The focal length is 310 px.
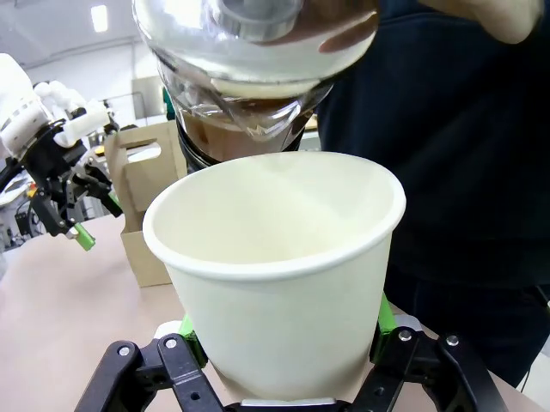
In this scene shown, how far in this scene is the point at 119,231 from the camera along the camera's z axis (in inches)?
25.66

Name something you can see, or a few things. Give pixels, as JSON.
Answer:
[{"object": "white paper cup", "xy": [276, 265]}, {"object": "dark brown drink", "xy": [236, 133]}, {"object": "brown cardboard carrier", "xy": [149, 194]}, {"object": "clear glass jug", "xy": [258, 69]}]

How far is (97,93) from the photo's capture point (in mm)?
5026

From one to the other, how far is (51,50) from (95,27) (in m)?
1.10

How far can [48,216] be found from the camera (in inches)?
12.71

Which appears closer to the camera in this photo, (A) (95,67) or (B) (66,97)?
(B) (66,97)

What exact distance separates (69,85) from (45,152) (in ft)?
20.15

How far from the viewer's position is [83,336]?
0.33m

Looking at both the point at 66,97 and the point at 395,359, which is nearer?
the point at 395,359

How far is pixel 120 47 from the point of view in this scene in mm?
5003

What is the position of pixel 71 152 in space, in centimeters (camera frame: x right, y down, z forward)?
(-27.2, -8.2, 35.2)

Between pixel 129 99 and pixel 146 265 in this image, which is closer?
pixel 146 265

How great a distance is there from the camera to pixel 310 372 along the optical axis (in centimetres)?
8.7

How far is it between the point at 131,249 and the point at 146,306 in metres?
0.08

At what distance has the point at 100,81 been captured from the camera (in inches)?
196.44

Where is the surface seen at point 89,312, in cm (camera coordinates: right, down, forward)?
(-26.7, 14.2, 38.1)

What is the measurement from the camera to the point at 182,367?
3.35 inches

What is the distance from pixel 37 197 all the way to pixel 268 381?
15.22 inches
